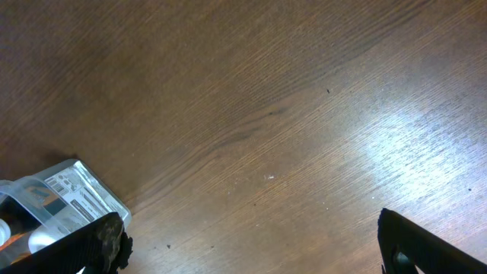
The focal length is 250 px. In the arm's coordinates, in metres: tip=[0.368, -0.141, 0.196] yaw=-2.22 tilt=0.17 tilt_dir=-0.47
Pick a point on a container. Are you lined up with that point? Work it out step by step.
Container: pixel (63, 195)
Spot straight below the gripper: (247, 121)
Offset right in the picture ≈ -0.192 m
Offset up in the picture ≈ -0.068 m
Picture right, in the arm's axes = (cos(yaw), sin(yaw)) = (cos(-2.22), sin(-2.22)) = (-0.605, -0.797)
Picture up, in the arm's axes = (-sin(yaw), cos(yaw)) = (0.797, -0.605)
Move = offset right · picture right + offset up · picture up = -0.192 · (-0.605, -0.797) + (-0.068) · (0.797, -0.605) = (0.062, 0.194) m
Target = tip + move = (0.368, -0.141) + (0.062, 0.194) = (0.430, 0.053) m
Distance to move = √(0.062² + 0.194²) = 0.204 m
Lined up (within 0.02 m)? 0.204 ≥ 0.02, so no
